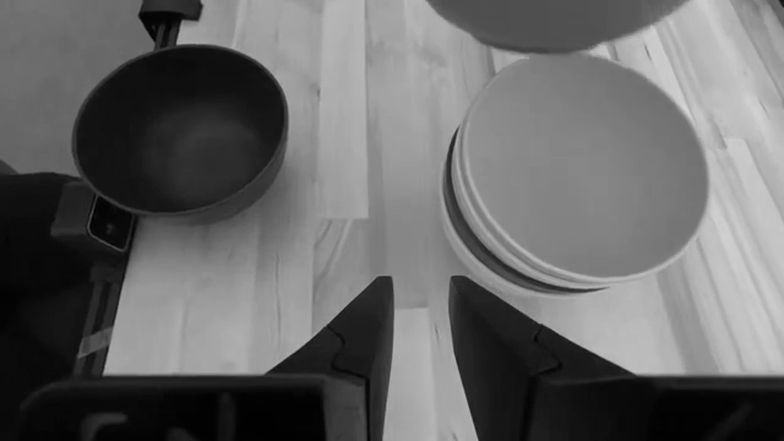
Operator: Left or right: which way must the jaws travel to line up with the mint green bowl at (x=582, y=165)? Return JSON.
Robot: {"estimate": "right"}
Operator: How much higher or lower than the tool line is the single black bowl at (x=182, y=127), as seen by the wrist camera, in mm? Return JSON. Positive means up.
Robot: {"up_mm": 13}
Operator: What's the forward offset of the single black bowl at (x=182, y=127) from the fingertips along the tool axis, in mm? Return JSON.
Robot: {"estimate_mm": 247}
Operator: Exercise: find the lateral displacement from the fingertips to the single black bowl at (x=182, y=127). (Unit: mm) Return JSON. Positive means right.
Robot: {"right_mm": -188}
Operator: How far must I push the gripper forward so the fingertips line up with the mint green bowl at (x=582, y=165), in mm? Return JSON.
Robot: {"estimate_mm": 176}
